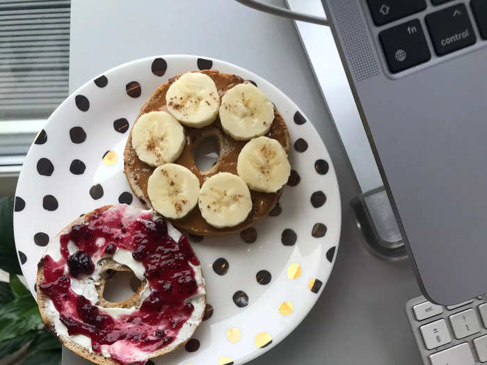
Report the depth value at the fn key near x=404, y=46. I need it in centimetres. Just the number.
26.8
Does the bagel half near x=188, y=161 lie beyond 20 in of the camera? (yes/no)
No.
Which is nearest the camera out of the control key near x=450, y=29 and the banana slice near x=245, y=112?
control key
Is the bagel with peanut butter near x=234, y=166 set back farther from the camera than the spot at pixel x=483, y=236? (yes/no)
Yes.
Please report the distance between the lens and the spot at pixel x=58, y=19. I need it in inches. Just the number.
18.4
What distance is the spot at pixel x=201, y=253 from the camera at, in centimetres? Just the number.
37.1
